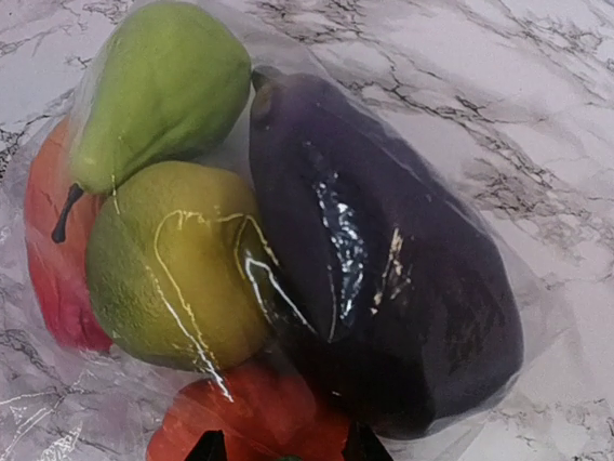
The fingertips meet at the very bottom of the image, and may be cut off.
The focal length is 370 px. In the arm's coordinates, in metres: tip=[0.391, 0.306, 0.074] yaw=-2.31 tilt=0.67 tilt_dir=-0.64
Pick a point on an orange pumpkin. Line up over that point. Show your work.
Orange pumpkin: at (253, 422)
Going straight down, the gripper lands at: (287, 436)
Gap right in the image ≈ -0.010 m
Gap up in the image ≈ 0.004 m
Image right, in the arm's axes = (cos(yaw), sin(yaw)) = (cos(-2.31), sin(-2.31)) = (-0.674, -0.739)
Image up, in the arm's axes = (-sin(yaw), cos(yaw)) = (0.739, -0.674)
Move = gap right · image right + gap up · image up = -0.010 · (-0.674, -0.739) + 0.004 · (0.739, -0.674) = (0.010, 0.005) m
Goal = tip + move = (0.391, 0.306) + (0.010, 0.005) = (0.401, 0.311) m
Distance to move = √(0.010² + 0.005²) = 0.011 m
Lined up before the move (within 0.02 m)? 0.011 < 0.02, so yes
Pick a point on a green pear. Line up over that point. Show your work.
Green pear: at (161, 92)
Going straight down, the gripper lands at: (287, 436)
Gap right in the image ≈ -0.037 m
Gap up in the image ≈ 0.104 m
Image right, in the arm's axes = (cos(yaw), sin(yaw)) = (cos(-2.31), sin(-2.31)) = (-0.674, -0.739)
Image up, in the arm's axes = (-sin(yaw), cos(yaw)) = (0.739, -0.674)
Move = gap right · image right + gap up · image up = -0.037 · (-0.674, -0.739) + 0.104 · (0.739, -0.674) = (0.102, -0.043) m
Goal = tip + move = (0.391, 0.306) + (0.102, -0.043) = (0.493, 0.263) m
Distance to move = √(0.102² + (-0.043)²) = 0.111 m
Lined up before the move (within 0.02 m)? 0.111 ≥ 0.02, so no
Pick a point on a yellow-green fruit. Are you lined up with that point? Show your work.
Yellow-green fruit: at (172, 265)
Going straight down, the gripper lands at: (287, 436)
Gap right in the image ≈ -0.028 m
Gap up in the image ≈ 0.048 m
Image right, in the arm's axes = (cos(yaw), sin(yaw)) = (cos(-2.31), sin(-2.31)) = (-0.674, -0.739)
Image up, in the arm's axes = (-sin(yaw), cos(yaw)) = (0.739, -0.674)
Move = gap right · image right + gap up · image up = -0.028 · (-0.674, -0.739) + 0.048 · (0.739, -0.674) = (0.054, -0.012) m
Goal = tip + move = (0.391, 0.306) + (0.054, -0.012) = (0.445, 0.294) m
Distance to move = √(0.054² + (-0.012)²) = 0.055 m
Lined up (within 0.02 m)? 0.055 ≥ 0.02, so no
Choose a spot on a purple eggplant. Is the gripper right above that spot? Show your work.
Purple eggplant: at (394, 281)
Going straight down, the gripper lands at: (287, 436)
Gap right in the image ≈ 0.027 m
Gap up in the image ≈ 0.043 m
Image right, in the arm's axes = (cos(yaw), sin(yaw)) = (cos(-2.31), sin(-2.31)) = (-0.674, -0.739)
Image up, in the arm's axes = (-sin(yaw), cos(yaw)) = (0.739, -0.674)
Move = gap right · image right + gap up · image up = 0.027 · (-0.674, -0.739) + 0.043 · (0.739, -0.674) = (0.014, -0.049) m
Goal = tip + move = (0.391, 0.306) + (0.014, -0.049) = (0.405, 0.257) m
Distance to move = √(0.014² + (-0.049)²) = 0.051 m
Lined up (within 0.02 m)? 0.051 ≥ 0.02, so no
